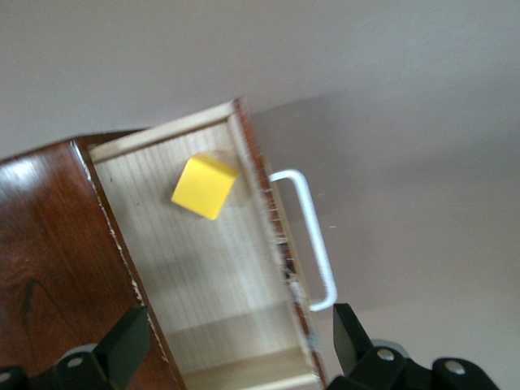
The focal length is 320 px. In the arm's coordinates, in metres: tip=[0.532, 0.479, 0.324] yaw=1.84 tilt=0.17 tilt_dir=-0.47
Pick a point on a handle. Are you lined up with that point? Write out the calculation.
Handle: at (293, 175)
Going straight down, the gripper lands at: (277, 184)
Error right in the picture ~ 0.025 m
Error up in the picture ~ 0.037 m
Picture right, in the arm's axes = (cos(yaw), sin(yaw)) = (cos(1.84), sin(1.84)) = (-0.266, 0.964)
Picture up, in the arm's axes = (-sin(yaw), cos(yaw)) = (-0.964, -0.266)
Move = error right * picture right + error up * picture up = 0.025 * (-0.266, 0.964) + 0.037 * (-0.964, -0.266) = (-0.042, 0.014) m
New position = tip + move = (0.532, 0.479) + (-0.042, 0.014) = (0.490, 0.493) m
Distance to move = sqrt((-0.042)**2 + 0.014**2) = 0.044 m
Lined up (within 0.02 m)? 0.044 >= 0.02, so no
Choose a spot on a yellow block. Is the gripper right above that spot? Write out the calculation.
Yellow block: at (206, 180)
Going straight down, the gripper lands at: (277, 184)
Error right in the picture ~ -0.058 m
Error up in the picture ~ 0.040 m
Picture right, in the arm's axes = (cos(yaw), sin(yaw)) = (cos(1.84), sin(1.84)) = (-0.266, 0.964)
Picture up, in the arm's axes = (-sin(yaw), cos(yaw)) = (-0.964, -0.266)
Move = error right * picture right + error up * picture up = -0.058 * (-0.266, 0.964) + 0.040 * (-0.964, -0.266) = (-0.023, -0.067) m
New position = tip + move = (0.532, 0.479) + (-0.023, -0.067) = (0.509, 0.412) m
Distance to move = sqrt((-0.023)**2 + (-0.067)**2) = 0.071 m
Lined up (within 0.02 m)? 0.071 >= 0.02, so no
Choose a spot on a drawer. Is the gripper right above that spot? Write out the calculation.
Drawer: at (219, 280)
Going straight down, the gripper lands at: (277, 184)
Error right in the picture ~ -0.059 m
Error up in the picture ~ -0.085 m
Picture right, in the arm's axes = (cos(yaw), sin(yaw)) = (cos(1.84), sin(1.84)) = (-0.266, 0.964)
Picture up, in the arm's axes = (-sin(yaw), cos(yaw)) = (-0.964, -0.266)
Move = error right * picture right + error up * picture up = -0.059 * (-0.266, 0.964) + (-0.085) * (-0.964, -0.266) = (0.098, -0.034) m
New position = tip + move = (0.532, 0.479) + (0.098, -0.034) = (0.630, 0.445) m
Distance to move = sqrt(0.098**2 + (-0.034)**2) = 0.104 m
Lined up (within 0.02 m)? 0.104 >= 0.02, so no
